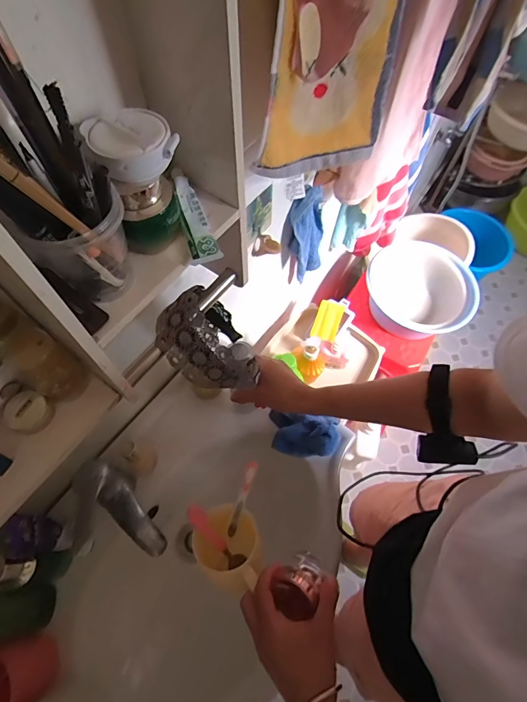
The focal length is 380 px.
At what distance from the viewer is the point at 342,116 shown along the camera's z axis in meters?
0.447

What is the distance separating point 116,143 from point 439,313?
42.79 inches

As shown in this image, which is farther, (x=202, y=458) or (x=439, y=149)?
(x=439, y=149)

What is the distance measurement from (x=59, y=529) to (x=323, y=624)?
35.1 centimetres

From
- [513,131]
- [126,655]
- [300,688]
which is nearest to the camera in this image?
[300,688]

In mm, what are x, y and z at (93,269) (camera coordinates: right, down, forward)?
(-122, -58, 274)

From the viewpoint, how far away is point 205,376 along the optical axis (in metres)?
0.419

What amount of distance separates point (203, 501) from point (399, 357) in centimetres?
71.1

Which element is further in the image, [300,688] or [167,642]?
[167,642]

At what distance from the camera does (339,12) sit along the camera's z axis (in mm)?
320

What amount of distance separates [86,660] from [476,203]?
85.45 inches

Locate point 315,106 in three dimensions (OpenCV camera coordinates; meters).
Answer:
(0.058, -0.273, 0.427)

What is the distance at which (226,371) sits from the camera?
0.417 m

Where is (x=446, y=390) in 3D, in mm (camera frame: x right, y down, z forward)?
(223, 49, 468)

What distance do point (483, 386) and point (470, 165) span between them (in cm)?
173.4

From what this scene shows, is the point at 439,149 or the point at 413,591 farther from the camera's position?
the point at 439,149

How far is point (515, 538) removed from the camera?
0.282 metres

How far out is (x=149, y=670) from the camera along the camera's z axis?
0.529 meters

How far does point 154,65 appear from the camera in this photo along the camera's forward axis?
12.10 inches

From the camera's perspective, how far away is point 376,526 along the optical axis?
67.6 cm

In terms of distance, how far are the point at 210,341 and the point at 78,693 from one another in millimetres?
484

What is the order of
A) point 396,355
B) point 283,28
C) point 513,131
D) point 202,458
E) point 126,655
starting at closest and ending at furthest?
1. point 283,28
2. point 126,655
3. point 202,458
4. point 396,355
5. point 513,131

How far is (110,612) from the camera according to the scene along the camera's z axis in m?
0.567
